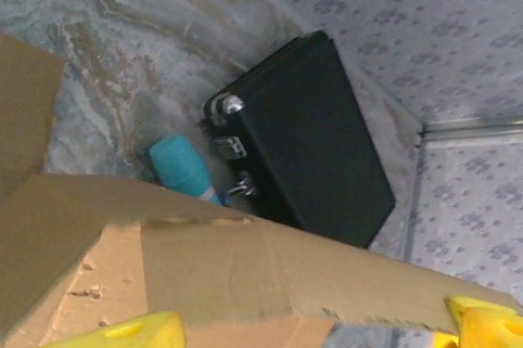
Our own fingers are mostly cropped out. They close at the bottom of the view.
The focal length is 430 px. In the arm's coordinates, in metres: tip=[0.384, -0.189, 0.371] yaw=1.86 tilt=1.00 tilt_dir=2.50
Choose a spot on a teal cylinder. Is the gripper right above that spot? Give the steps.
Teal cylinder: pixel (185, 165)
Where the gripper would land: (148, 292)
Gap right in the image ≈ 0.166 m
Gap up in the image ≈ 0.070 m
Image right, in the arm's axes = (cos(yaw), sin(yaw)) = (cos(1.86), sin(1.86)) = (-0.285, 0.958)
Image up, in the arm's axes = (-sin(yaw), cos(yaw)) = (-0.958, -0.285)
Move = gap right * image right + gap up * image up = 0.166 * (-0.285, 0.958) + 0.070 * (-0.958, -0.285) = (-0.114, 0.139) m
Target = tip + move = (0.384, -0.189) + (-0.114, 0.139) = (0.270, -0.050) m
Length of the move = sqrt((-0.114)^2 + 0.139^2) = 0.180 m
Lined up (within 0.02 m)? 0.180 >= 0.02, so no
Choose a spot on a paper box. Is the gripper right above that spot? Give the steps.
Paper box: pixel (234, 259)
Where the gripper would land: (148, 292)
Gap right in the image ≈ 0.034 m
Gap up in the image ≈ 0.008 m
Image right, in the arm's axes = (cos(yaw), sin(yaw)) = (cos(1.86), sin(1.86)) = (-0.285, 0.958)
Image up, in the arm's axes = (-sin(yaw), cos(yaw)) = (-0.958, -0.285)
Move = gap right * image right + gap up * image up = 0.034 * (-0.285, 0.958) + 0.008 * (-0.958, -0.285) = (-0.017, 0.030) m
Target = tip + move = (0.384, -0.189) + (-0.017, 0.030) = (0.367, -0.159) m
Length of the move = sqrt((-0.017)^2 + 0.030^2) = 0.034 m
Lined up (within 0.02 m)? 0.034 >= 0.02, so no
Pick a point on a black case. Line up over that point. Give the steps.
Black case: pixel (304, 140)
Where the gripper would land: (148, 292)
Gap right in the image ≈ 0.311 m
Gap up in the image ≈ 0.109 m
Image right, in the arm's axes = (cos(yaw), sin(yaw)) = (cos(1.86), sin(1.86)) = (-0.285, 0.958)
Image up, in the arm's axes = (-sin(yaw), cos(yaw)) = (-0.958, -0.285)
Move = gap right * image right + gap up * image up = 0.311 * (-0.285, 0.958) + 0.109 * (-0.958, -0.285) = (-0.193, 0.267) m
Target = tip + move = (0.384, -0.189) + (-0.193, 0.267) = (0.191, 0.078) m
Length of the move = sqrt((-0.193)^2 + 0.267^2) = 0.329 m
Lined up before the move (within 0.02 m)? 0.329 >= 0.02, so no
